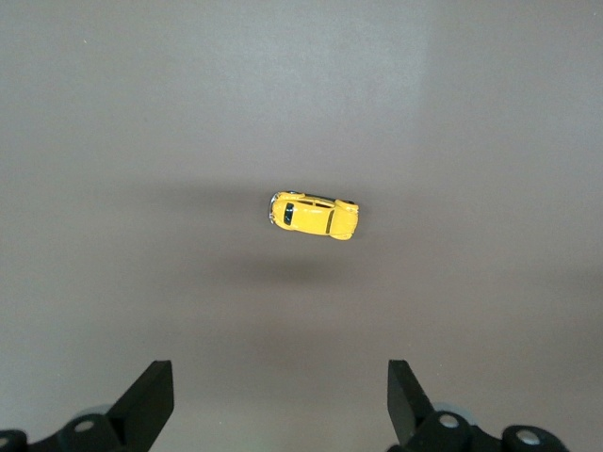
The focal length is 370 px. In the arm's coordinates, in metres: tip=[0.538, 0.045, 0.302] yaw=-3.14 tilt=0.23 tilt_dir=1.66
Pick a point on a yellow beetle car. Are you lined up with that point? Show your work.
Yellow beetle car: pixel (311, 214)
Spot straight below the gripper: (290, 209)
Gap right in the picture ~ 0.025 m
Gap up in the picture ~ -0.006 m
Picture right, in the arm's axes = (cos(yaw), sin(yaw)) = (cos(-3.14), sin(-3.14)) = (-1.000, -0.002)
Picture up, in the arm's axes = (-sin(yaw), cos(yaw)) = (0.002, -1.000)
Move = gap right * picture right + gap up * picture up = 0.025 * (-1.000, -0.002) + (-0.006) * (0.002, -1.000) = (-0.025, 0.006) m
Target = tip + move = (0.538, 0.045) + (-0.025, 0.006) = (0.513, 0.051) m
Distance to move = sqrt((-0.025)**2 + 0.006**2) = 0.026 m
Lined up (within 0.02 m)? 0.026 >= 0.02, so no
